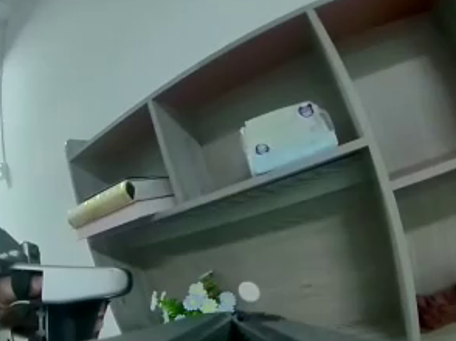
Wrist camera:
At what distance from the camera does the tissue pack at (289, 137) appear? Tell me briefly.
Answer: The tissue pack at (289, 137) lies at roughly 34.7 centimeters from the camera.
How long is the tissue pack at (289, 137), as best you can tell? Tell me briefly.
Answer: The estimate for the length of the tissue pack at (289, 137) is 14.0 centimeters.
